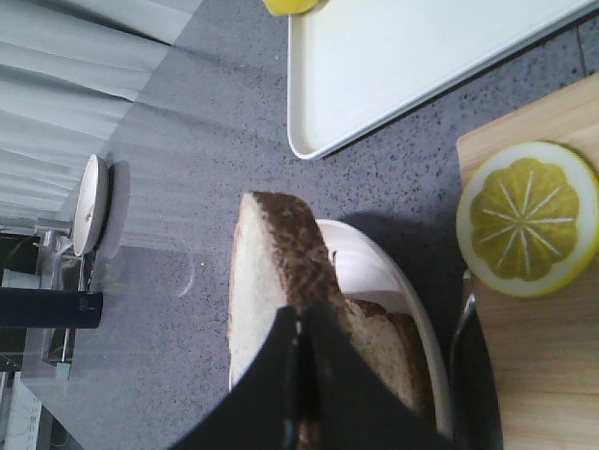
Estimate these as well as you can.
Query: Roughly how far is the spot at (570, 7) from the spot at (238, 434) in the actual scene (inches)?
Result: That's roughly 8.0 in.
Query: Of the spot at (212, 379) and the spot at (125, 177), which has the smaller depth?
Result: I'd say the spot at (212, 379).
Query: Which is further into the scene, the spot at (482, 339) or the spot at (284, 162)?
Result: I'd go with the spot at (284, 162).
Query: what depth is the spot at (570, 7) at
Answer in inches.
Result: About 7.4 in from the camera.
Query: quick check: the spot at (238, 434) or the spot at (451, 390) closer to cam?
Result: The spot at (238, 434), I think.
